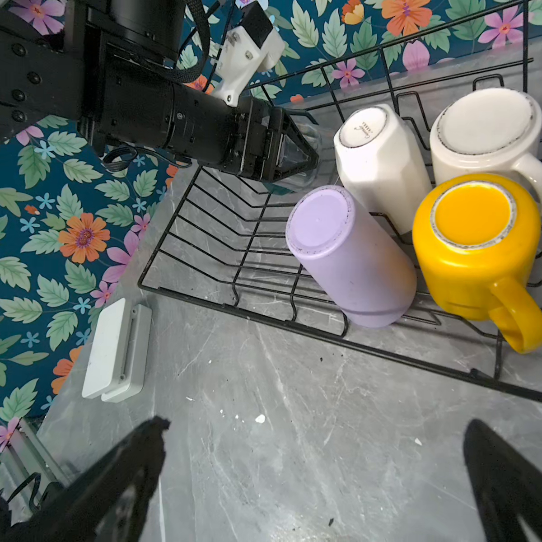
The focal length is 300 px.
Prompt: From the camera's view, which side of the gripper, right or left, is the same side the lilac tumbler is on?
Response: Right

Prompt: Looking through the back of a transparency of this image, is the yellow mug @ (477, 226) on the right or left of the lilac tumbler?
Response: Left

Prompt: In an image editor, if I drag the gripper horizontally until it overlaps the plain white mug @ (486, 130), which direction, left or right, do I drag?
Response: Right

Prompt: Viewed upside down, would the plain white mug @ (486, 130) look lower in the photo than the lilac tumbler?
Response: Yes

